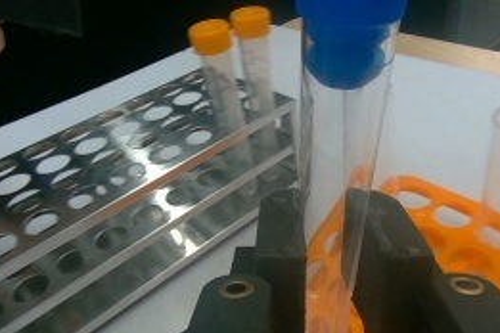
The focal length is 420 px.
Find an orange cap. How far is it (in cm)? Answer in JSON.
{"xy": [250, 25], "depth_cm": 22.0}
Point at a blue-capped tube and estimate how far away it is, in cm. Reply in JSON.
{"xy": [349, 27], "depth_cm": 5.2}
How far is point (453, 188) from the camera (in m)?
0.292
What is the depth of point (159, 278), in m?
0.249
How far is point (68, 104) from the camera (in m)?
0.463
